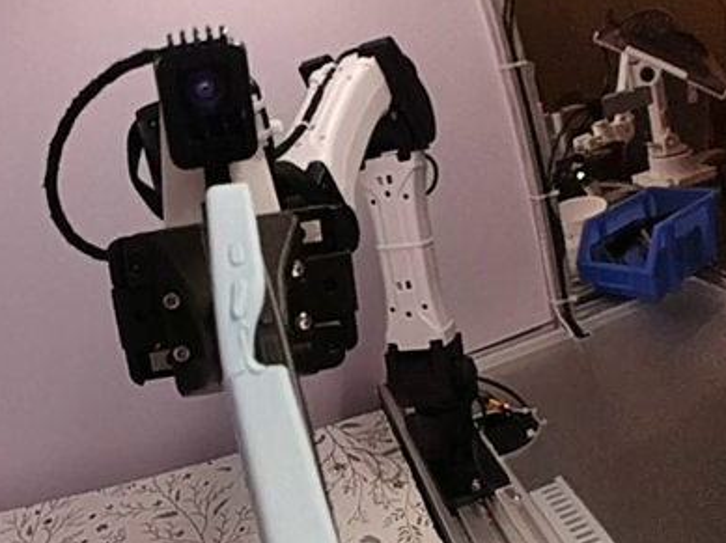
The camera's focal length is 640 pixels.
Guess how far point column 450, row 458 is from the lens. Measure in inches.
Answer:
roughly 26.0 in
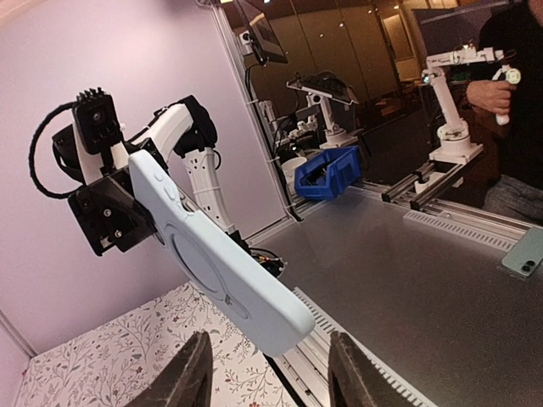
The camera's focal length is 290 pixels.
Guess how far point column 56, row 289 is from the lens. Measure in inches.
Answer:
roughly 26.5 in
